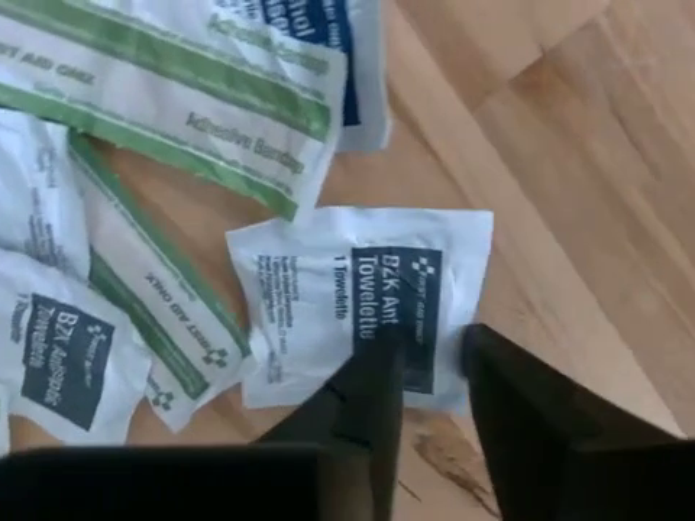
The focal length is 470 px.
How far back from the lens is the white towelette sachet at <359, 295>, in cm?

8.5 centimetres

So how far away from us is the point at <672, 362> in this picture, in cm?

7.7 centimetres

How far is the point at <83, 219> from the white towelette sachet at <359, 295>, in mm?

49 millimetres

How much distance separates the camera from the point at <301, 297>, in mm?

81 millimetres

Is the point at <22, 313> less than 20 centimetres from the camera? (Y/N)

Y

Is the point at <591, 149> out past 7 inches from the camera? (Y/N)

N

